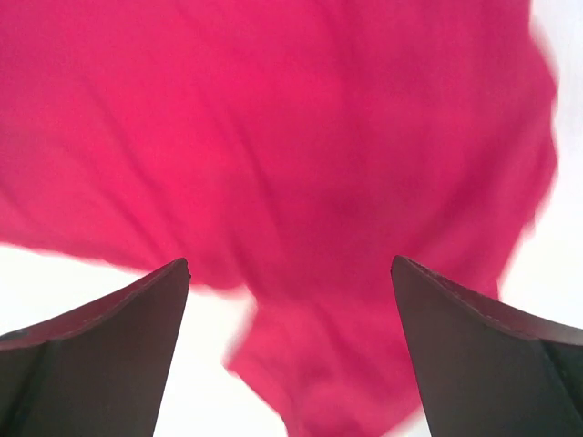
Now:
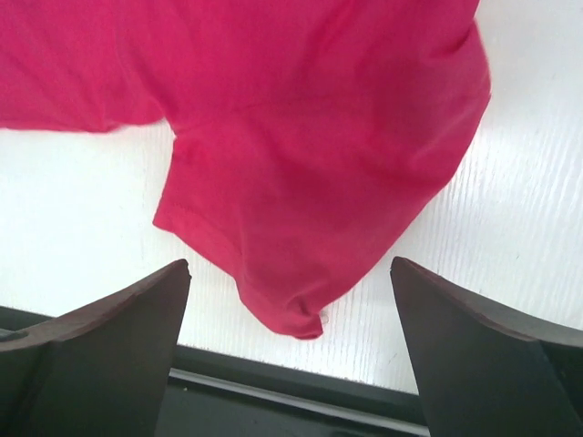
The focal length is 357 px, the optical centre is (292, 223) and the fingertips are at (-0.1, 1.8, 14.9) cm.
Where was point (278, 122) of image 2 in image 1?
[341, 316]
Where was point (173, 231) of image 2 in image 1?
[241, 376]
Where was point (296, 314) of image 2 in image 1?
out of view
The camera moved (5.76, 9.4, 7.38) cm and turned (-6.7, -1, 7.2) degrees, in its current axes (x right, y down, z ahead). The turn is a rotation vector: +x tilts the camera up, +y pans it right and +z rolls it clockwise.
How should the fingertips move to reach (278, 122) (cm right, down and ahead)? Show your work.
Match in image 1: (341, 316)
Lens distortion: small
With the camera's turn undone = (341, 316) rotated by (6.7, 1, -7.2) degrees = (355, 266)
Parallax in y = 266 - 122 = 144 px
Pixels from centre = 266 - 223 = 43 px
Depth = (focal length · move down - pixels from centre · move ahead) / parallax = (357 · 9.4 - 43 · 7.38) / 144 = (3355.8 - 317.34) / 144 = 3038.46 / 144 = 21.1 cm
Right of the camera = (x - centre x) · depth / focal length = (278 - 292) · 21.1 / 357 = -0.8 cm
Down from the camera = (y - centre y) · depth / focal length = (122 - 223) · 21.1 / 357 = -6.0 cm
Offset = (right, down, depth) - fingertips = (-0.8, -6.0, 21.1) - (-0.1, 1.8, 14.9) = (-0.7, -7.8, 6.2) cm
Between the fingers? no
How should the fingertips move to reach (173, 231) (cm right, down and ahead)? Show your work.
Match in image 1: (241, 376)
Lens distortion: small
With the camera's turn undone = (241, 376) rotated by (6.7, 1, -7.2) degrees = (265, 333)
Parallax in y = 333 - 231 = 102 px
Pixels from centre = 333 - 223 = 110 px
Depth = (focal length · move down - pixels from centre · move ahead) / parallax = (357 · 9.4 - 110 · 7.38) / 102 = (3355.8 - 811.8) / 102 = 2544 / 102 = 24.9 cm
Right of the camera = (x - centre x) · depth / focal length = (173 - 292) · 24.9 / 357 = -8.3 cm
Down from the camera = (y - centre y) · depth / focal length = (231 - 223) · 24.9 / 357 = 0.6 cm
Offset = (right, down, depth) - fingertips = (-8.3, 0.6, 24.9) - (-0.1, 1.8, 14.9) = (-8.2, -1.2, 10.0) cm
Between the fingers? no
